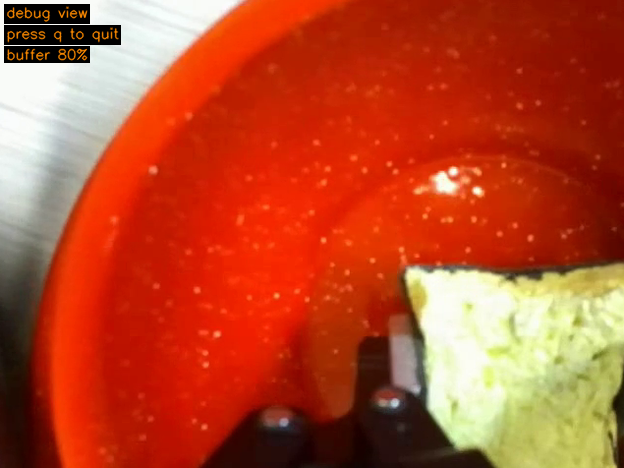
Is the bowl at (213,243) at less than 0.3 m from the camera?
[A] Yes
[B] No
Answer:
[A] Yes
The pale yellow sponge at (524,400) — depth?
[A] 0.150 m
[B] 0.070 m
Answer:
[A] 0.150 m
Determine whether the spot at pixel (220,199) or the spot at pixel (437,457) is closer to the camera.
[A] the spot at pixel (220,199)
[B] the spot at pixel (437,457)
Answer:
[B] the spot at pixel (437,457)
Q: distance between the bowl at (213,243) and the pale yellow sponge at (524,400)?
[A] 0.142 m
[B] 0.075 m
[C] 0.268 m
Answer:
[B] 0.075 m
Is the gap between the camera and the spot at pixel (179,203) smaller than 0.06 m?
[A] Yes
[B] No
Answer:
[B] No
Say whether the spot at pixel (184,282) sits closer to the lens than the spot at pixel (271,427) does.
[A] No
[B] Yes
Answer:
[A] No
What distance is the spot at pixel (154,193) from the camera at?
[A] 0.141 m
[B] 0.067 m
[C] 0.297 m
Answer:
[A] 0.141 m
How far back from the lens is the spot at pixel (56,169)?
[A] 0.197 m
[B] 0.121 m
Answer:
[A] 0.197 m
